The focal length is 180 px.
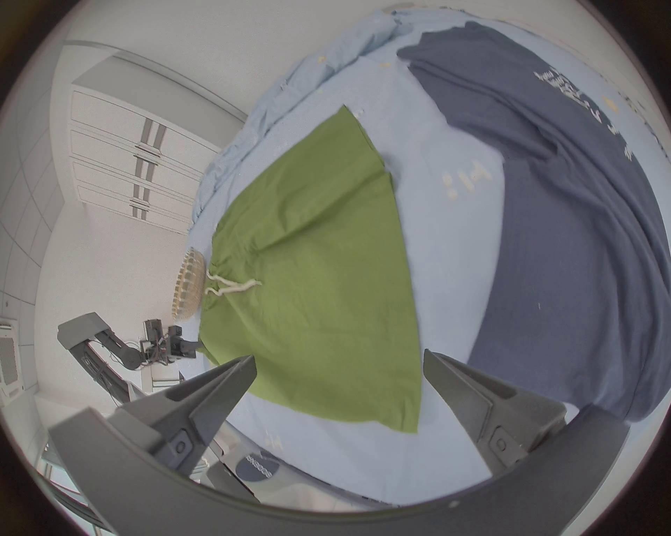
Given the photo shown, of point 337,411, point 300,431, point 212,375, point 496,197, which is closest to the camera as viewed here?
point 212,375

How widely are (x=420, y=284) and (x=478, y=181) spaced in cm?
11.6

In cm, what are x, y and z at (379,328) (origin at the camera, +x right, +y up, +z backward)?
(4.2, -5.6, -16.2)

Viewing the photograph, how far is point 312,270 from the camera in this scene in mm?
229

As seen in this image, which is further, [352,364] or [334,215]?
[334,215]

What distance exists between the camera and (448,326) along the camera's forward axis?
13.0 cm

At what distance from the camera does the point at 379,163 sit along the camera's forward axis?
0.183 meters

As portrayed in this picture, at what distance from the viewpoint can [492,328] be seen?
10.6cm

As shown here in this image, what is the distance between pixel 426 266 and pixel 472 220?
61 mm

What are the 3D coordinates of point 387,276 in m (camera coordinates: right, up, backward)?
(0.050, -0.007, -0.170)

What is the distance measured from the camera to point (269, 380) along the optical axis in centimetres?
19.9

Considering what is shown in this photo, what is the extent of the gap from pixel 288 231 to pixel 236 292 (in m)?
0.175

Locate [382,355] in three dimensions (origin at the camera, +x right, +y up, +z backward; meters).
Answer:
(0.043, -0.079, -0.153)

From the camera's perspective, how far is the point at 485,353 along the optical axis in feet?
0.345

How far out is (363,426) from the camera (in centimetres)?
14.7

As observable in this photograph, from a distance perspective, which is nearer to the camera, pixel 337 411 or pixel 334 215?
pixel 337 411

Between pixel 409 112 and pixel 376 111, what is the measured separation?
6.5 centimetres

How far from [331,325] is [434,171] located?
201 mm

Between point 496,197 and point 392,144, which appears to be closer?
point 496,197

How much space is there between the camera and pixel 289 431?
0.197 m

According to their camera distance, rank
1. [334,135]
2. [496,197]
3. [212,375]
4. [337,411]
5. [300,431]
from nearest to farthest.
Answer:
[212,375], [496,197], [337,411], [300,431], [334,135]

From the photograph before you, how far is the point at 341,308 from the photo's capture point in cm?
19.1

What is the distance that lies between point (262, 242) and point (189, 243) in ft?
3.669
